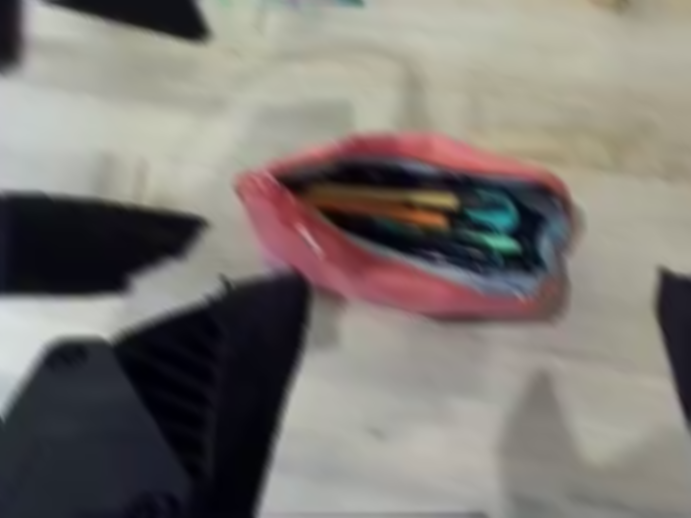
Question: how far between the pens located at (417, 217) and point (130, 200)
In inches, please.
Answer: 9.6

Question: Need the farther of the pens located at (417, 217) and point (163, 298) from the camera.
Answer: point (163, 298)

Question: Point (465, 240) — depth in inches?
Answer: 20.0

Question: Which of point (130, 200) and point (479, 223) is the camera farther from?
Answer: point (130, 200)

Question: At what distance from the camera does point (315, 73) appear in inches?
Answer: 24.1

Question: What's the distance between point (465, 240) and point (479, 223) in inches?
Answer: 0.6

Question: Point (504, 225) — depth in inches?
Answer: 20.0

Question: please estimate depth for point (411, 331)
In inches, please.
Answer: 21.3

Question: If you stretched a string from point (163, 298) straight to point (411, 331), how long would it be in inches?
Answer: 7.5

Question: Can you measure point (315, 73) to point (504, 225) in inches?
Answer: 8.2

